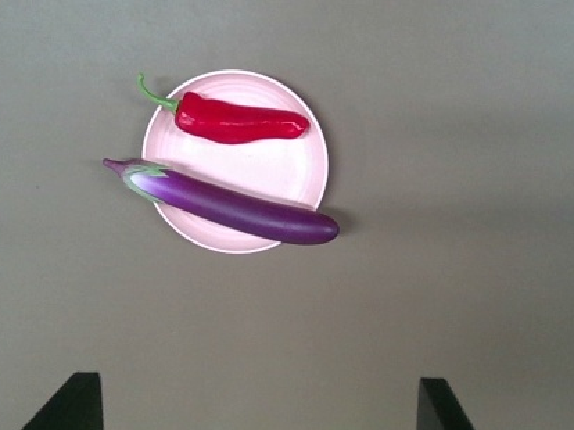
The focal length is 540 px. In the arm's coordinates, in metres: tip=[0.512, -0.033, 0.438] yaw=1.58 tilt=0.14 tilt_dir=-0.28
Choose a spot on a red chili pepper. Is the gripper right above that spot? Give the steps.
Red chili pepper: pixel (223, 122)
Where the gripper would land: (300, 174)
Offset right in the image ≈ -0.075 m
Offset up in the image ≈ 0.060 m
Image right, in the arm's axes = (cos(yaw), sin(yaw)) = (cos(1.58), sin(1.58)) = (-0.009, 1.000)
Image up, in the arm's axes = (-sin(yaw), cos(yaw)) = (-1.000, -0.009)
Move = offset right × image right + offset up × image up = -0.075 × (-0.009, 1.000) + 0.060 × (-1.000, -0.009) = (-0.059, -0.076) m
New position = tip + move = (0.512, -0.033) + (-0.059, -0.076) = (0.453, -0.109) m
Distance to move = √((-0.059)² + (-0.076)²) = 0.096 m
Lined up (within 0.02 m)? 0.096 ≥ 0.02, so no
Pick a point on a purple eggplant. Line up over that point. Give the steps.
Purple eggplant: pixel (276, 221)
Where the gripper would land: (300, 174)
Offset right in the image ≈ -0.024 m
Offset up in the image ≈ -0.039 m
Image right, in the arm's axes = (cos(yaw), sin(yaw)) = (cos(1.58), sin(1.58)) = (-0.009, 1.000)
Image up, in the arm's axes = (-sin(yaw), cos(yaw)) = (-1.000, -0.009)
Move = offset right × image right + offset up × image up = -0.024 × (-0.009, 1.000) + (-0.039) × (-1.000, -0.009) = (0.039, -0.024) m
New position = tip + move = (0.512, -0.033) + (0.039, -0.024) = (0.551, -0.057) m
Distance to move = √(0.039² + (-0.024)²) = 0.046 m
Lined up already (within 0.02 m)? 0.046 ≥ 0.02, so no
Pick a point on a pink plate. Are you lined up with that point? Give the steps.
Pink plate: pixel (284, 171)
Where the gripper would land: (300, 174)
Offset right in the image ≈ -0.017 m
Offset up in the image ≈ 0.004 m
Image right, in the arm's axes = (cos(yaw), sin(yaw)) = (cos(1.58), sin(1.58)) = (-0.009, 1.000)
Image up, in the arm's axes = (-sin(yaw), cos(yaw)) = (-1.000, -0.009)
Move = offset right × image right + offset up × image up = -0.017 × (-0.009, 1.000) + 0.004 × (-1.000, -0.009) = (-0.004, -0.017) m
New position = tip + move = (0.512, -0.033) + (-0.004, -0.017) = (0.508, -0.050) m
Distance to move = √((-0.004)² + (-0.017)²) = 0.017 m
Lined up (within 0.02 m)? 0.017 < 0.02, so yes
